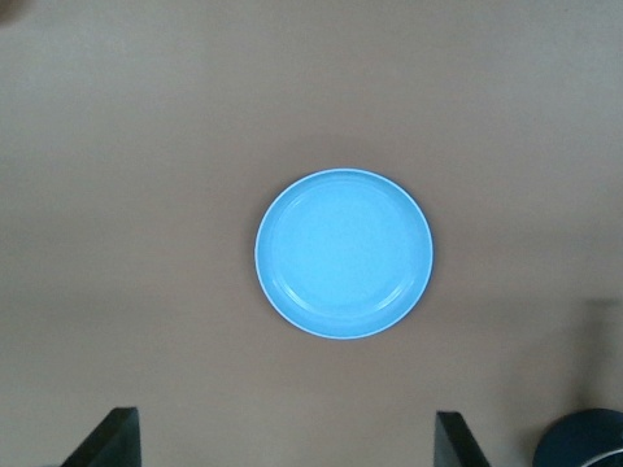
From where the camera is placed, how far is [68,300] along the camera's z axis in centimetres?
61.3

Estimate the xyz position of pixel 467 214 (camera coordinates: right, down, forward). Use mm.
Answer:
(180, -22, 572)

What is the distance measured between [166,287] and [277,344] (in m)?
0.15

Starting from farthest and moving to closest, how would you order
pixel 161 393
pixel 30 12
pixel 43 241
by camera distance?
1. pixel 161 393
2. pixel 43 241
3. pixel 30 12

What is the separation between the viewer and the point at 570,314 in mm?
596

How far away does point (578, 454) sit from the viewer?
0.57 metres

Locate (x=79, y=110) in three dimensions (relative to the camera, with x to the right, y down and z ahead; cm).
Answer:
(-25.6, -13.5, 56.1)

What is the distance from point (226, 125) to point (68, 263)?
0.25 metres

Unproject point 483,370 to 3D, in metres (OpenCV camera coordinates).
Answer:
(0.215, 0.171, 0.617)

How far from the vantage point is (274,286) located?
580 mm

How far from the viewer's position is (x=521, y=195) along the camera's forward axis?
1.854 feet

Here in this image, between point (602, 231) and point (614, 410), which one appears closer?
point (602, 231)

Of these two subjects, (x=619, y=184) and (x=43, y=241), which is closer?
(x=619, y=184)

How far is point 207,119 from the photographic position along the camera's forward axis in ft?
1.83

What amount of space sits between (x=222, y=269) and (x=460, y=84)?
33.9cm

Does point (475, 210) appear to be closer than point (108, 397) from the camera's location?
Yes

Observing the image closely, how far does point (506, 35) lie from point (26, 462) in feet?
2.61

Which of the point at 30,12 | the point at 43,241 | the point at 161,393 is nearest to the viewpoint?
the point at 30,12

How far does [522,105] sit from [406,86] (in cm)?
12.9

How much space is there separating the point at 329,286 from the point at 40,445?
1.456 feet

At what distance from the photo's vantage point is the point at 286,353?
0.62m

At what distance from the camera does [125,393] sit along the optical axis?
0.64m

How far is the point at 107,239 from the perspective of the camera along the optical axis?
0.59 m
